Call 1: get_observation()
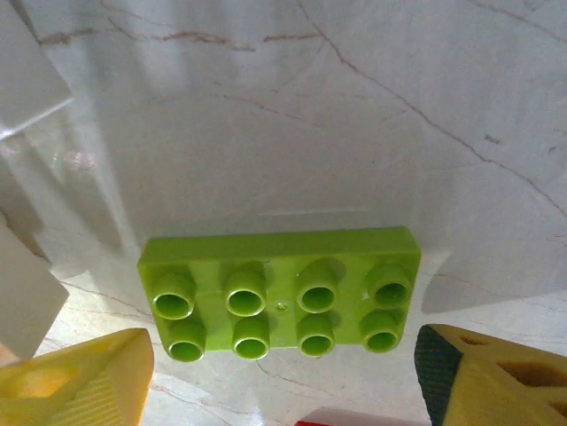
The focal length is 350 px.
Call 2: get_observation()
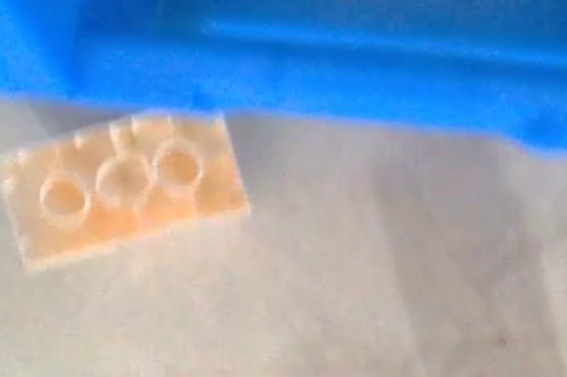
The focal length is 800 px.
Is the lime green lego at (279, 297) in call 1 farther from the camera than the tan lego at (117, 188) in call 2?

No

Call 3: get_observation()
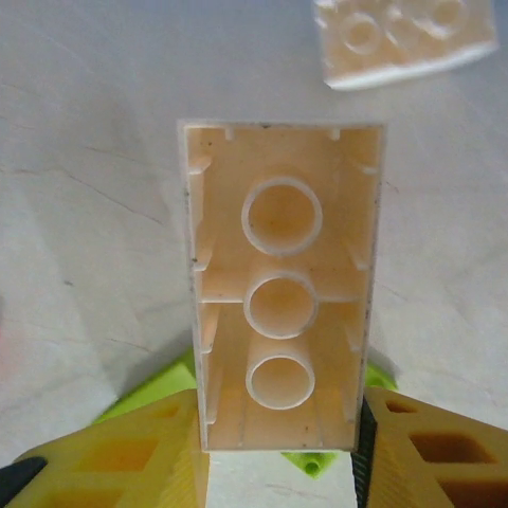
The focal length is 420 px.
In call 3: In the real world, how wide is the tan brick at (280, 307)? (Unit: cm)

3.1 cm

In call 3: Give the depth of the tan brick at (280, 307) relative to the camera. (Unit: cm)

7.2 cm

